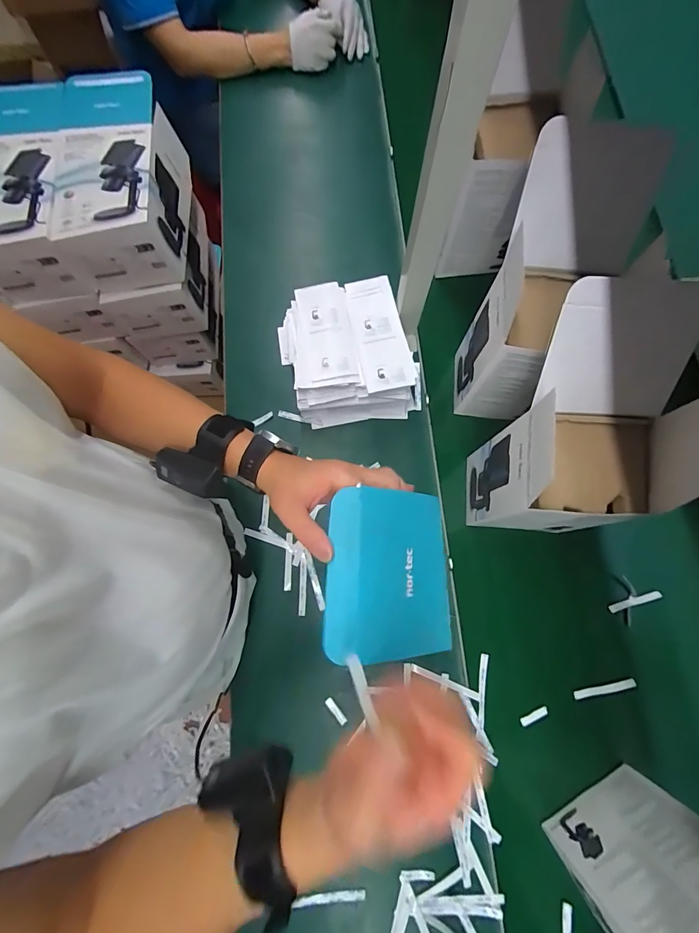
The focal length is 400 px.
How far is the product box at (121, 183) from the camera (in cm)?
68.6
